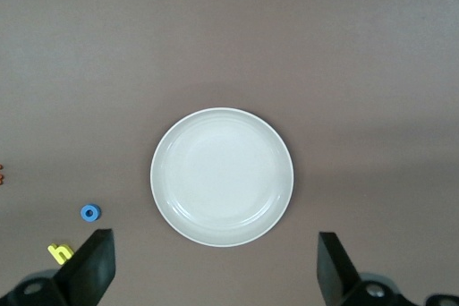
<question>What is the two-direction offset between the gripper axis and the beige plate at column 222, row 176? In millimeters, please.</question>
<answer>Left 14 millimeters, down 70 millimeters.</answer>
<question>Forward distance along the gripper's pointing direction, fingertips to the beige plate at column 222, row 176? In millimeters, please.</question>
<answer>330 millimeters.</answer>
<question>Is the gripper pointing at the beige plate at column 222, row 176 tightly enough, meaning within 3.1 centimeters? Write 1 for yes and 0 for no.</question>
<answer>0</answer>
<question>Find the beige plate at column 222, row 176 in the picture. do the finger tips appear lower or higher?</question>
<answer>Lower.</answer>
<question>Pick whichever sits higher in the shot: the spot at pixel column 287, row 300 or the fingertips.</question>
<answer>The fingertips.</answer>
